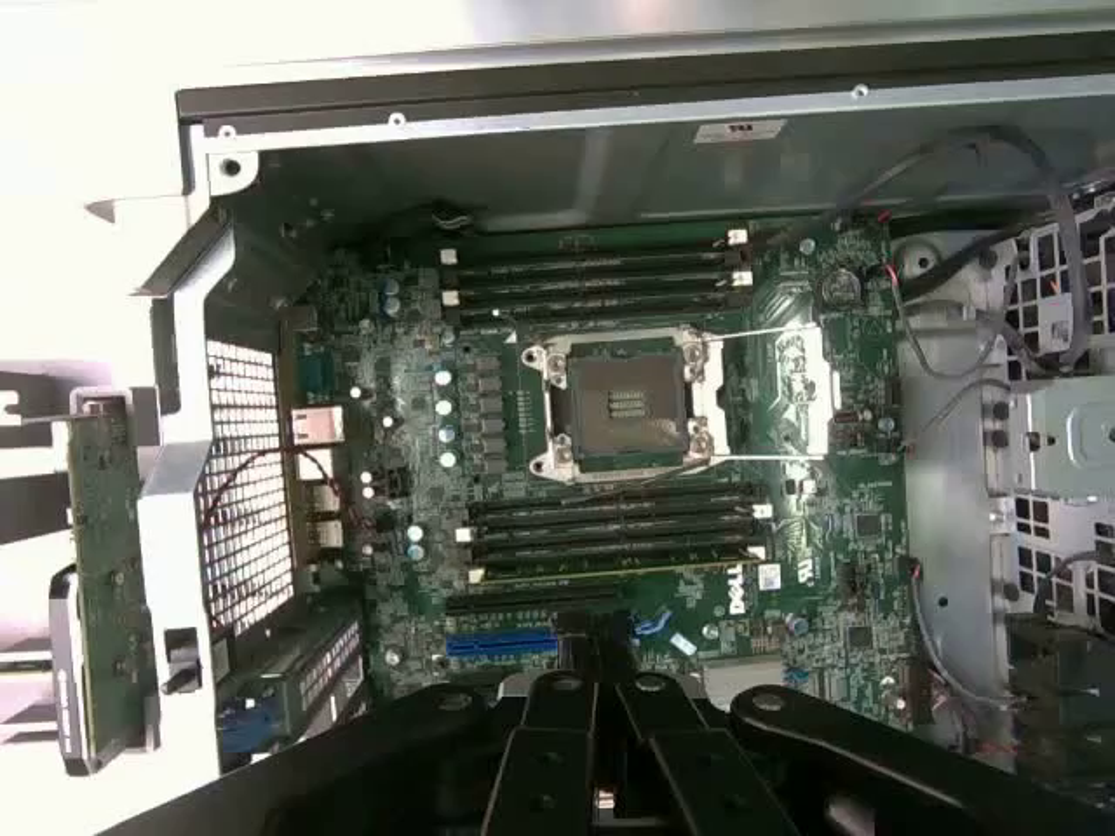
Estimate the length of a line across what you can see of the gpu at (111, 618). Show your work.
Actual span ~ 16.6 cm
Edge pixels: (110, 760), (114, 396)
Apparent span = sqrt((114 - 110)**2 + (760 - 396)**2) = 364 px
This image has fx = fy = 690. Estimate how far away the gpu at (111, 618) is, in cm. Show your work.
Distance from the camera = focal length * actual span / apparent span = 690 * 16.6 / 364 = 31.5 cm
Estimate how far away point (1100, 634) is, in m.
0.301
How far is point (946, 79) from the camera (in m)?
0.207
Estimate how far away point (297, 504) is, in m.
0.322
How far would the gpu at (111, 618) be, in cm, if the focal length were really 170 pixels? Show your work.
Distance from the camera = focal length * actual span / apparent span = 170 * 16.6 / 364 = 7.8 cm
